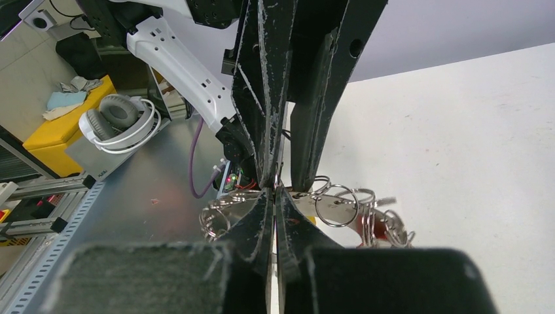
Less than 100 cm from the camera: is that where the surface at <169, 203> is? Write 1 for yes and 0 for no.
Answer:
1
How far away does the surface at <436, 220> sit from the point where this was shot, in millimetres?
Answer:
402 mm
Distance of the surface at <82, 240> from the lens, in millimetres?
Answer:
591 mm
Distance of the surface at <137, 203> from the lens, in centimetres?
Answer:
62.1 cm
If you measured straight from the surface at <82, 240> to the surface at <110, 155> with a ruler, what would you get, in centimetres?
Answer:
24.2 cm
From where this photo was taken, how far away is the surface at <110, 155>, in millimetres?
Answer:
747 mm
